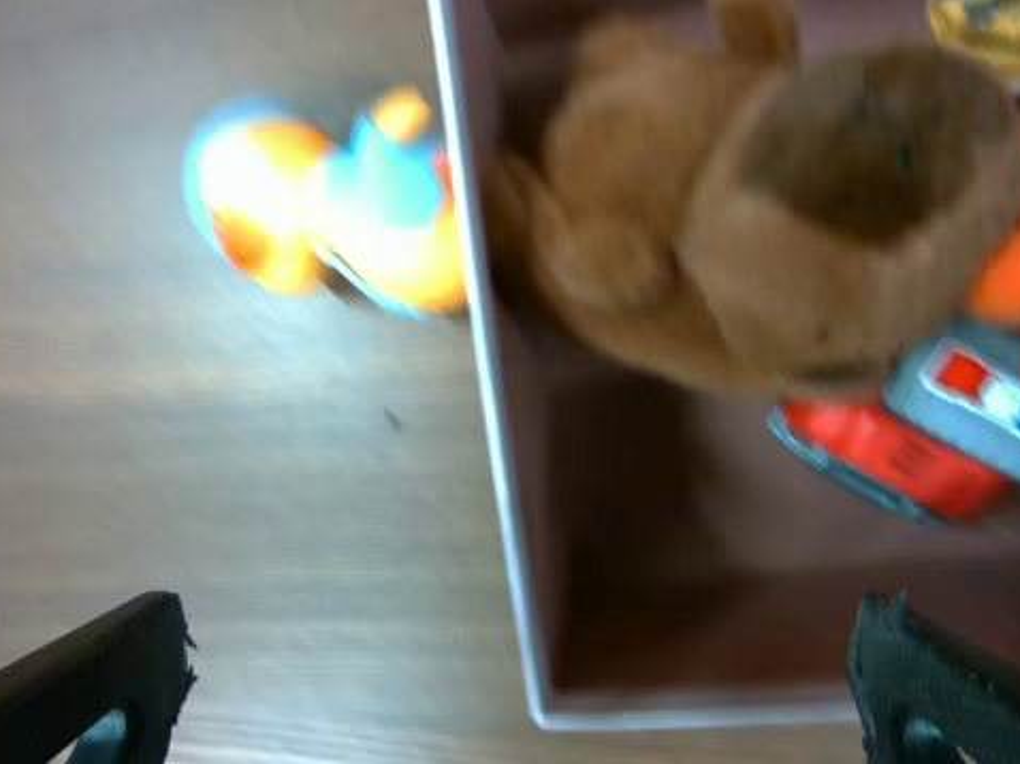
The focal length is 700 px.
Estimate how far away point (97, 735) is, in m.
0.08
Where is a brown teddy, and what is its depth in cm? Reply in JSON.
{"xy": [756, 210], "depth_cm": 13.1}
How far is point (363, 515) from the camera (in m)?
0.25
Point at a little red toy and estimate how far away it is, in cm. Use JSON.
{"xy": [897, 440], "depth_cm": 17.0}
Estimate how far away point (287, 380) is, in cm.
25.6
